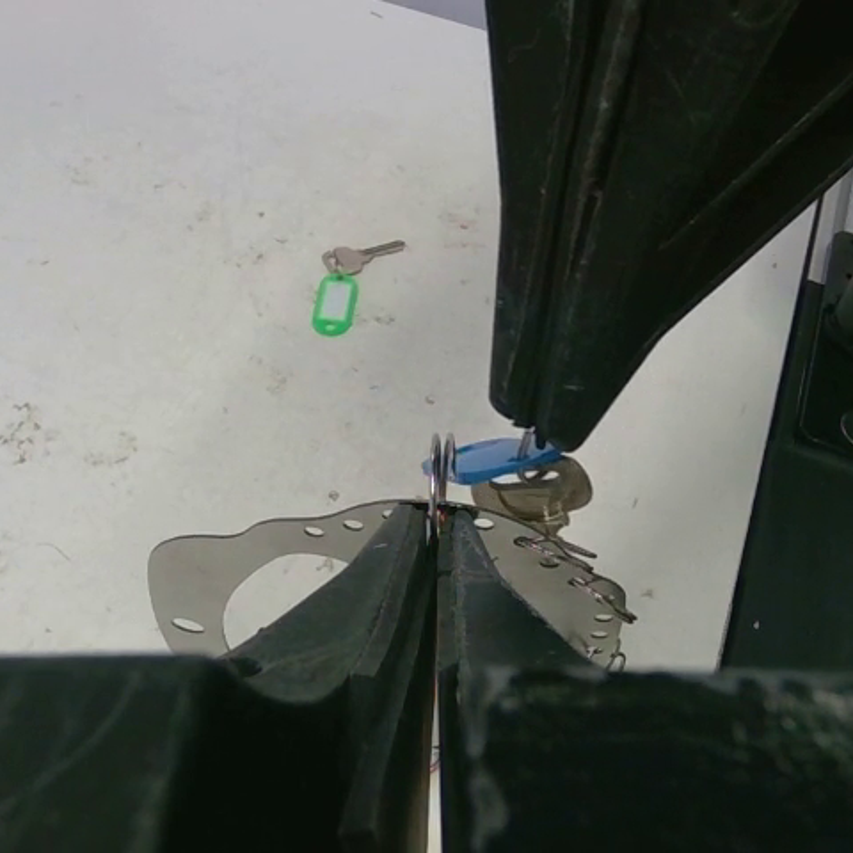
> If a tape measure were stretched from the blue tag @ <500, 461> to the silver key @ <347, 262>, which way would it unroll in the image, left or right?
Left
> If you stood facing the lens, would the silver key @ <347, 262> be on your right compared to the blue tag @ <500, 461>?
Yes
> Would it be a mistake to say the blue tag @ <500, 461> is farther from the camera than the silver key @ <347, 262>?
Yes
